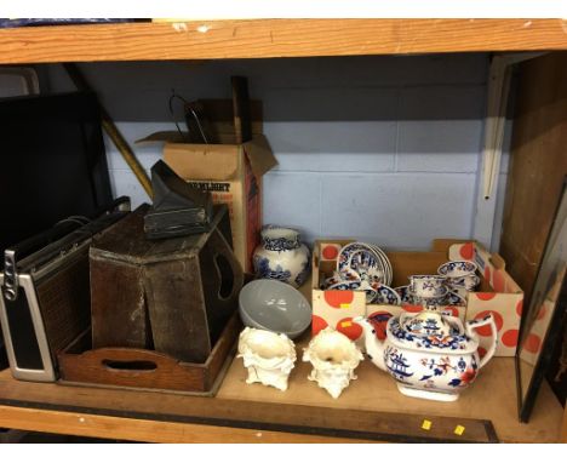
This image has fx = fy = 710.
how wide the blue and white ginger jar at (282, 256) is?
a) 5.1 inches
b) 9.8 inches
a) 5.1 inches

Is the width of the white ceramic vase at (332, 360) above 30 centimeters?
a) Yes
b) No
b) No

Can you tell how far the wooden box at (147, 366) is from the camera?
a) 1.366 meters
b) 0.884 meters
a) 1.366 meters

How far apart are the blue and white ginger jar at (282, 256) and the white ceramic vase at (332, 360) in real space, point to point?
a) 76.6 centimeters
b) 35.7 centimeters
b) 35.7 centimeters

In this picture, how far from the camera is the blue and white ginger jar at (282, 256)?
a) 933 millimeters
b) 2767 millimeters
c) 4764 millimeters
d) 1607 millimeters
d) 1607 millimeters

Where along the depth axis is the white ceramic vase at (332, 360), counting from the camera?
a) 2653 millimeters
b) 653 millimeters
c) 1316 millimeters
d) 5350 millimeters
c) 1316 millimeters

